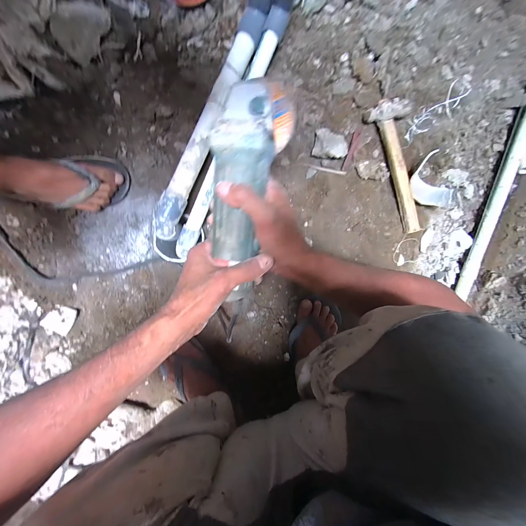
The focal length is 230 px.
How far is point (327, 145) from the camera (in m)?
0.538
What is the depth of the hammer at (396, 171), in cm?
55.9
